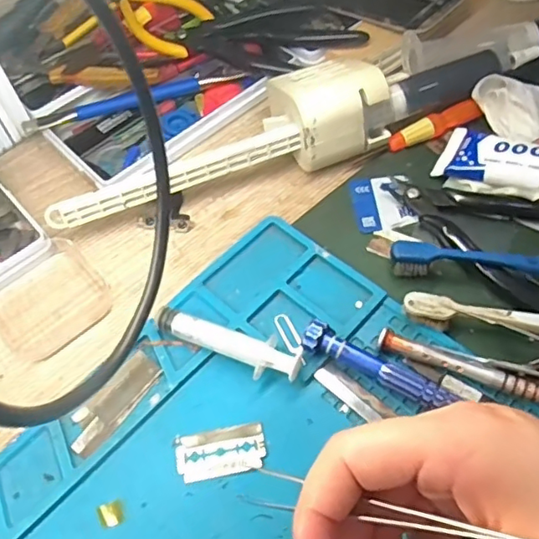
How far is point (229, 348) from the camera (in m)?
0.29
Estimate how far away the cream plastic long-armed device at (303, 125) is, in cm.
35.4
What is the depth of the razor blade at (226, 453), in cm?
27.0
